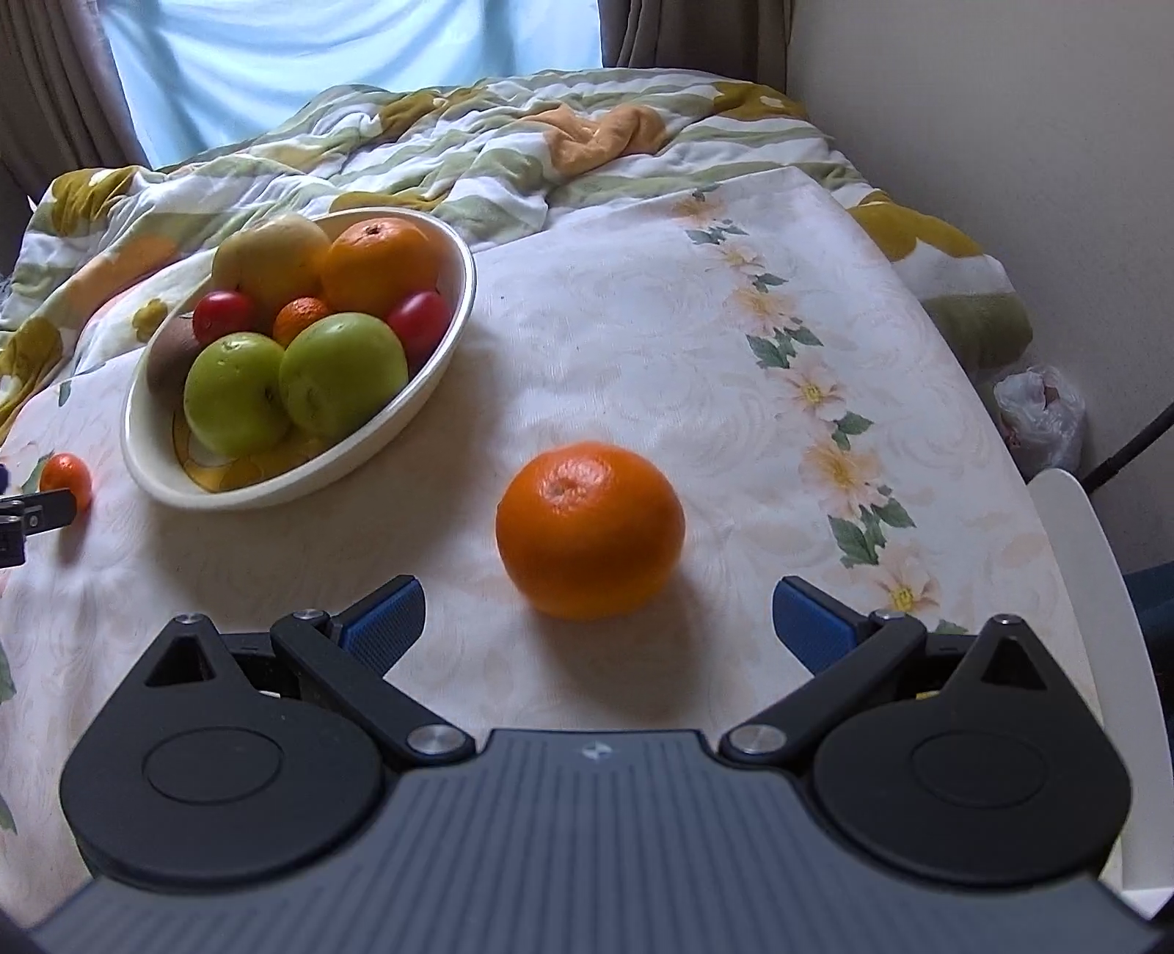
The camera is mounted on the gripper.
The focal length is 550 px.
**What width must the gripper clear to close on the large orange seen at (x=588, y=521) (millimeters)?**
I'd say 57 mm.

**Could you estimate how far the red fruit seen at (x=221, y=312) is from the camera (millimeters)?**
Its depth is about 200 mm.

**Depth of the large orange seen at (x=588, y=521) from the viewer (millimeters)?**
About 152 mm from the camera.

